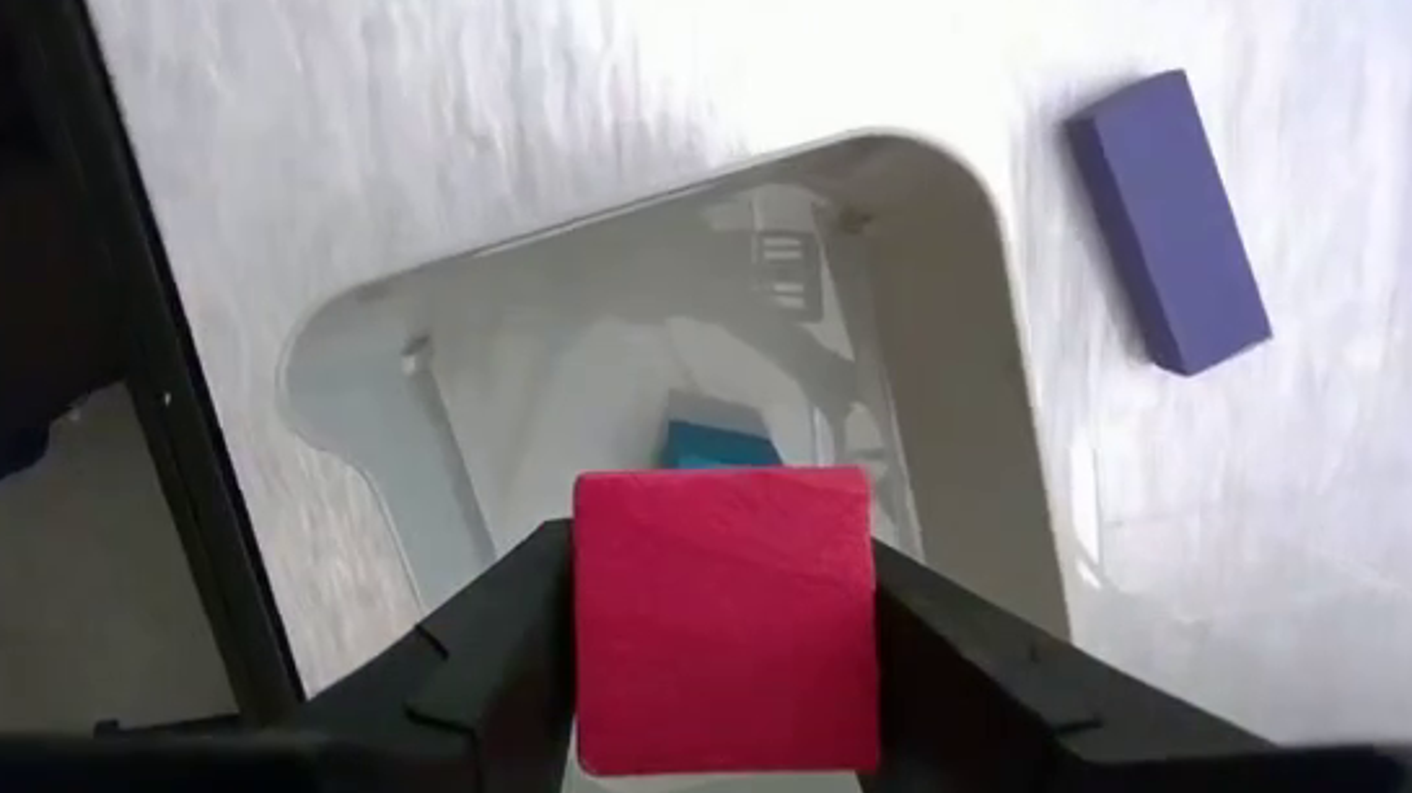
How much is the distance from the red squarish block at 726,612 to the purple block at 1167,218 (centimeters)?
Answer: 19.4 cm
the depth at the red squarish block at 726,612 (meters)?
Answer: 0.085 m
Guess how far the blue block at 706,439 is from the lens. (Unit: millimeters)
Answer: 237 mm
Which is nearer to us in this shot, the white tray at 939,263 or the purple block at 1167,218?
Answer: the white tray
